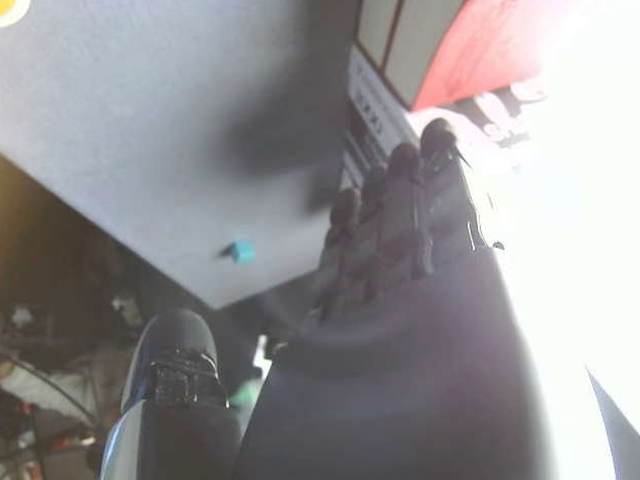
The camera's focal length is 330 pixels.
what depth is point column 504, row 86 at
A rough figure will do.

Around 210mm.

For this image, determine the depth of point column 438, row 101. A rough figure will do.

Around 199mm.

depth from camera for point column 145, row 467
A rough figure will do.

Around 63mm.

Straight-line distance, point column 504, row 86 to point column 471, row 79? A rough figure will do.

Around 37mm.

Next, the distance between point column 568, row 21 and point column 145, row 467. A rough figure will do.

Around 278mm.

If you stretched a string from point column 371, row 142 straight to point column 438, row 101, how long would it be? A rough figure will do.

Around 72mm.

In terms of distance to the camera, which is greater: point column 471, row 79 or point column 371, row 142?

Point column 371, row 142.

